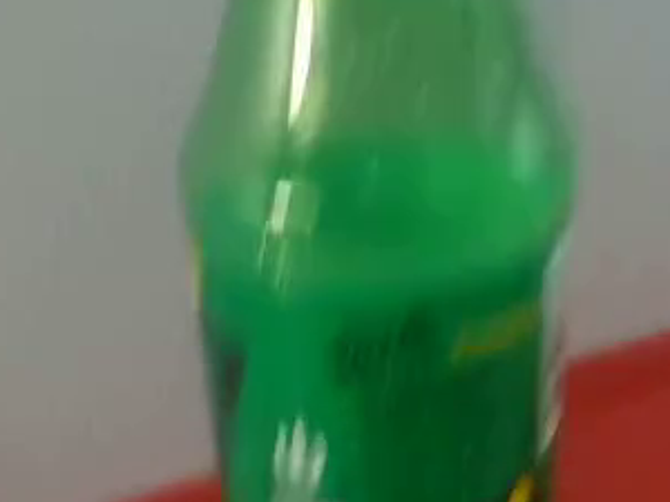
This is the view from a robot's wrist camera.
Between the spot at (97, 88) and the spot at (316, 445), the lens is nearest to the spot at (316, 445).
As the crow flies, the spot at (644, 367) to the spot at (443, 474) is 28.2 centimetres.
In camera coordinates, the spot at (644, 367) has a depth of 46.5 centimetres.
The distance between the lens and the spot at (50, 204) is 35.3 centimetres.
